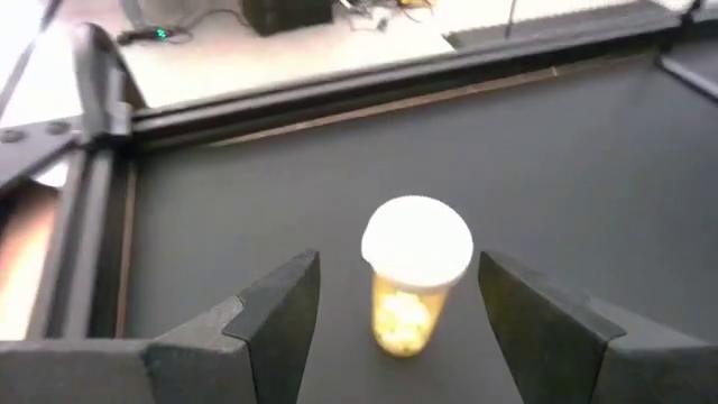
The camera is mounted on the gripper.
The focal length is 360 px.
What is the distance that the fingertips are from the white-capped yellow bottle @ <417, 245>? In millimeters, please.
The gap from the gripper tips to the white-capped yellow bottle @ <417, 245> is around 10 mm.
